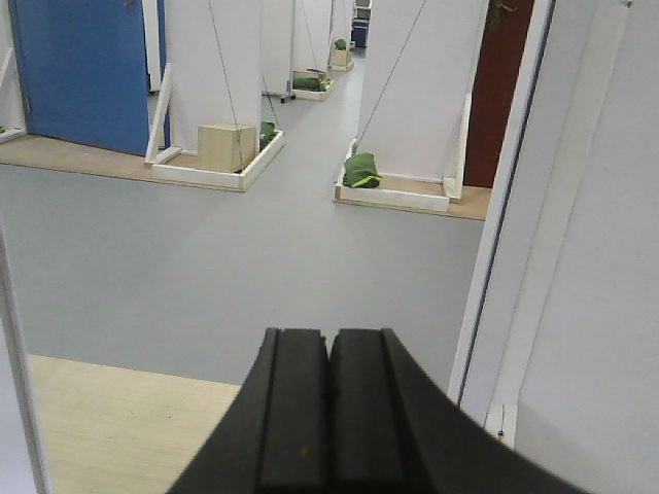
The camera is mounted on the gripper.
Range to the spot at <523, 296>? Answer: 52.1 cm
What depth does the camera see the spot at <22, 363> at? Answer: 67.8 cm
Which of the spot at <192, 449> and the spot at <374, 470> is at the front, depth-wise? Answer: The spot at <374, 470>
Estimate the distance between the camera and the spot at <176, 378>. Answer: 143.2 cm
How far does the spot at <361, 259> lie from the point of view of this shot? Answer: 222.7 cm
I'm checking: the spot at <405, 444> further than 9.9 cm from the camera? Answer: No
